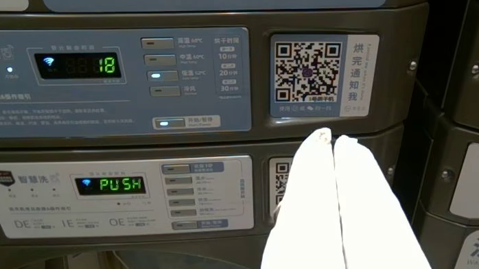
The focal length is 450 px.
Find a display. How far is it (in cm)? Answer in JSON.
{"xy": [60, 65], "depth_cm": 38.2}
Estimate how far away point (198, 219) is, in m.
0.505
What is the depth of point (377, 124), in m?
0.465
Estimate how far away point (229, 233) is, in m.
0.526
